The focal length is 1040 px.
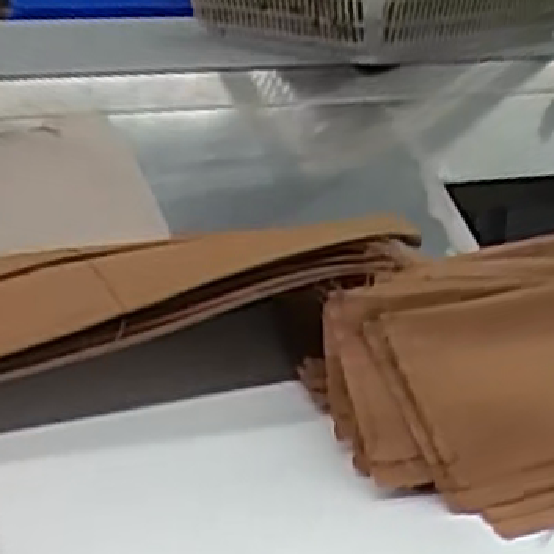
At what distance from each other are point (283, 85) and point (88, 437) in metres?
0.55

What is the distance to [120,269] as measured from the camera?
58.2cm

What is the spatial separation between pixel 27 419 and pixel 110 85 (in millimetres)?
527

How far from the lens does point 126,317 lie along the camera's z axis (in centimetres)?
52.6

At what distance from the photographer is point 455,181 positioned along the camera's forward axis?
992mm

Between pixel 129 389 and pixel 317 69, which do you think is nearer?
pixel 129 389

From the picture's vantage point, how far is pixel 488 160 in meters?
1.07

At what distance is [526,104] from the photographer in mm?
1101

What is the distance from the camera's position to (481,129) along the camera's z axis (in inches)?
42.31

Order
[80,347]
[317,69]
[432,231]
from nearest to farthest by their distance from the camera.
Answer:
[80,347]
[432,231]
[317,69]

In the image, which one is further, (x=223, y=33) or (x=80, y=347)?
(x=223, y=33)

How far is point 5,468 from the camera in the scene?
0.48m

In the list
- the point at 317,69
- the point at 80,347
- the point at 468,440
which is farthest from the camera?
the point at 317,69

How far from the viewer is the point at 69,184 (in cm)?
89.2

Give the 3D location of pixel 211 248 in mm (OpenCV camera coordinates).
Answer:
(-36, -15, 582)

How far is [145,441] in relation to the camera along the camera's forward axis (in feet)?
1.67

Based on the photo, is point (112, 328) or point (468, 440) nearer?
point (468, 440)

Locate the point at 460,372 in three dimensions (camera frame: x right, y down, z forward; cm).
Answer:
(8.8, 4.6, 49.3)

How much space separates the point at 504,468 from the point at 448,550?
46 millimetres

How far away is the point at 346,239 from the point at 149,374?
0.429 ft

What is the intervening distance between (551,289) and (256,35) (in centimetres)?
61.9

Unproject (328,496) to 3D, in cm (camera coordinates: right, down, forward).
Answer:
(2.4, 10.1, 47.4)

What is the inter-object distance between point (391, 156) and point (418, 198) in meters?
0.14
